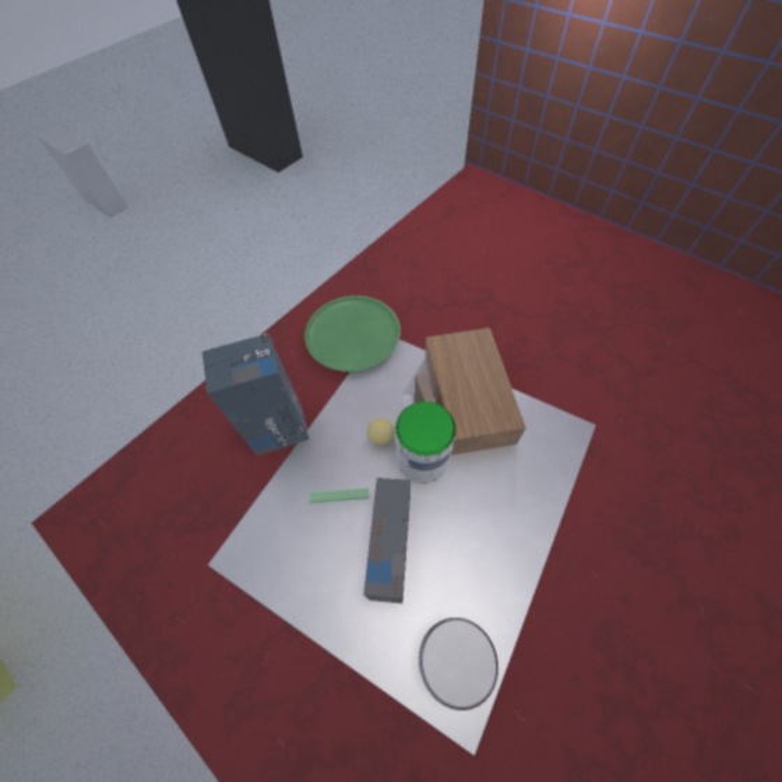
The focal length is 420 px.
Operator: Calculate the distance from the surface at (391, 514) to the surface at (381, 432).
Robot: 131 millimetres.
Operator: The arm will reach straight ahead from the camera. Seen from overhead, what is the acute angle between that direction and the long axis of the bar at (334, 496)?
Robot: 89°.
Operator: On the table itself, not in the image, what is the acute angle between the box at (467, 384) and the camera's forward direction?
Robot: 6°.
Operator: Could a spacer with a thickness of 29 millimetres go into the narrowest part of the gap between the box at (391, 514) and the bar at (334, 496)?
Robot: Nope.
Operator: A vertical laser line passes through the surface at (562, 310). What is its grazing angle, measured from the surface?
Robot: 90°.
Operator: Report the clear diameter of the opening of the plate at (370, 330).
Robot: 154 millimetres.
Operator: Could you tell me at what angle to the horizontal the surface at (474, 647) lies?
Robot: 0°.
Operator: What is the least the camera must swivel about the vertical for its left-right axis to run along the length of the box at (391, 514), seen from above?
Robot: 85°.
